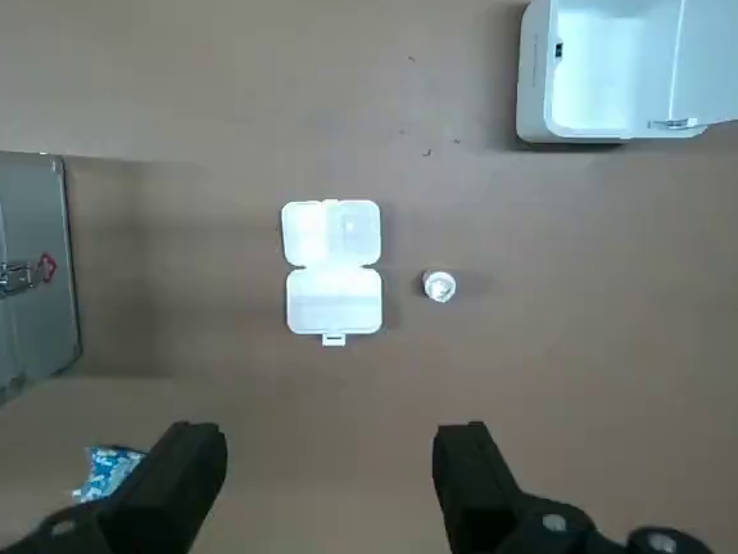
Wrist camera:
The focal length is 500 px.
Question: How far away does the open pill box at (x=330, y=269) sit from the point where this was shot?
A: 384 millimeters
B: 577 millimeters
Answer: B

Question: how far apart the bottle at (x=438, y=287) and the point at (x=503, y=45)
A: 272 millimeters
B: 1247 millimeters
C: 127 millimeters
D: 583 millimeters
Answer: A

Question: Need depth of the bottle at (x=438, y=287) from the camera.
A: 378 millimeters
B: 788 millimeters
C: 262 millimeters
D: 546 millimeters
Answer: D

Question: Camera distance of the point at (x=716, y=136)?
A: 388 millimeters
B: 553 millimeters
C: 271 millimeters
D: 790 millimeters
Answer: B

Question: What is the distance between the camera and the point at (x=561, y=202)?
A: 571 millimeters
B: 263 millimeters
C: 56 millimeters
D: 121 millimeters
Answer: A

